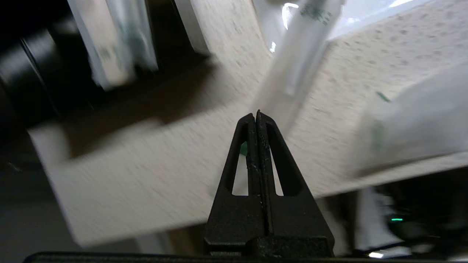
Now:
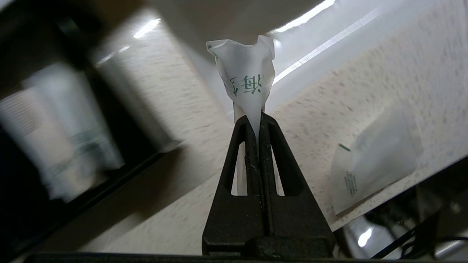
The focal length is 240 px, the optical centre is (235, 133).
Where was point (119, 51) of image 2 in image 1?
out of view
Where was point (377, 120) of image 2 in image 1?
[433, 78]
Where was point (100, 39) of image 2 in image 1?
out of view
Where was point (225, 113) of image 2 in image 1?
[266, 39]
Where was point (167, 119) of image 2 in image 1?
[207, 32]
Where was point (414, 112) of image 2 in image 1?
out of view
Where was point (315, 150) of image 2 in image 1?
[349, 100]
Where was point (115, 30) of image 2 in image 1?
out of view
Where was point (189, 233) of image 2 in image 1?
[201, 151]
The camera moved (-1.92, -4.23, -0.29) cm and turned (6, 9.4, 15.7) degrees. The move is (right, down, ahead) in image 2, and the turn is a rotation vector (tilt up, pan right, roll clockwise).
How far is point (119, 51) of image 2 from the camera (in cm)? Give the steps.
Same point in image 1: out of view, so can't triangulate
Estimated depth: about 21.7 cm
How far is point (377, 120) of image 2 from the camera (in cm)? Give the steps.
Same point in image 1: (433, 78)
Lens distortion: small
Corrected for the turn = (433, 78) rotated by (-6, -9.4, -15.7) degrees = (355, 68)
Shift in y = 68 - 120 = -52 px
Pixels from centre = 68 - 133 = -65 px
Depth = (focal length * move down - pixels from centre * move ahead) / shift = (240 * (-4.23) - (-65) * (-0.29)) / (-52) = (-1015.2 - 18.85) / (-52) = -1034.05 / (-52) = 19.9 cm
